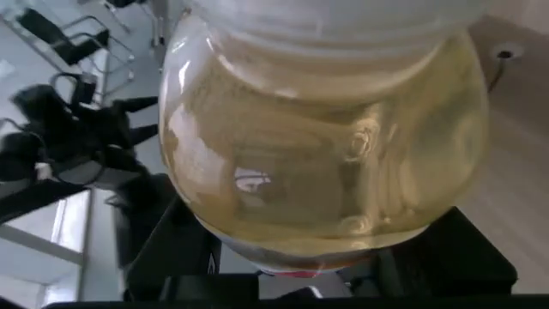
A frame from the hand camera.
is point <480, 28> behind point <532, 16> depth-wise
yep
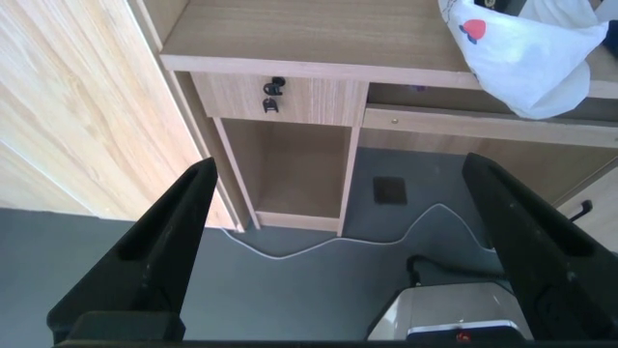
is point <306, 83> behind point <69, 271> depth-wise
nope
